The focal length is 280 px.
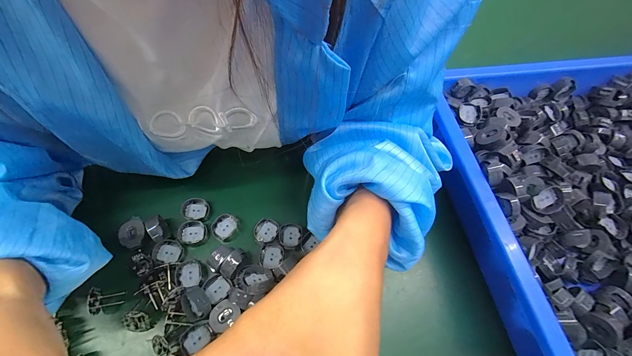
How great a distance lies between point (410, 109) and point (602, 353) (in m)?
0.256

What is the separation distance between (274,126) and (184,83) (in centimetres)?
7.5

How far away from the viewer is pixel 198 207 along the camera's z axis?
0.307m

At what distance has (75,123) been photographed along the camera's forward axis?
0.198 metres

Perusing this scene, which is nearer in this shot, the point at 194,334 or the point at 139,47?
the point at 139,47

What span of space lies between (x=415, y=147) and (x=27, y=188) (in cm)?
31.8

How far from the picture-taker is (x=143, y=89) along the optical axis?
0.633ft

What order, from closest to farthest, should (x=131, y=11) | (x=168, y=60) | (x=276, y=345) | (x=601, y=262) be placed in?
(x=276, y=345), (x=131, y=11), (x=168, y=60), (x=601, y=262)

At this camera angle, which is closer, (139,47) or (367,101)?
(139,47)

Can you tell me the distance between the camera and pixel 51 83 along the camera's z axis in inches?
6.66

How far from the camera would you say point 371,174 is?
6.45 inches

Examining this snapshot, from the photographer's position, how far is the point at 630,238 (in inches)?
11.34

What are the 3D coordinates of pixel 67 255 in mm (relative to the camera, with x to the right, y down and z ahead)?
(-158, 49, 175)

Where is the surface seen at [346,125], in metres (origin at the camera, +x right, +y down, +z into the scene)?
(0.027, -0.047, 0.247)

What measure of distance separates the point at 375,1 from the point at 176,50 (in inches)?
4.92

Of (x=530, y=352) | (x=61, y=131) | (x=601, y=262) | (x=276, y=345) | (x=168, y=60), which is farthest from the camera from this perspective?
(x=601, y=262)

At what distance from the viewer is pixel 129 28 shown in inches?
6.20

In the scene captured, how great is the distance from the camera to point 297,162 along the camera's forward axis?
1.170ft

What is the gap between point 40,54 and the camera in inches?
6.22

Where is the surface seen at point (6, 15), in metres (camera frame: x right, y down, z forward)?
(-0.160, -0.084, 0.142)

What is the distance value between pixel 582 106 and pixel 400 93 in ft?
1.110

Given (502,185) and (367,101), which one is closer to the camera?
(367,101)

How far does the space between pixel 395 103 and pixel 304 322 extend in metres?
0.178
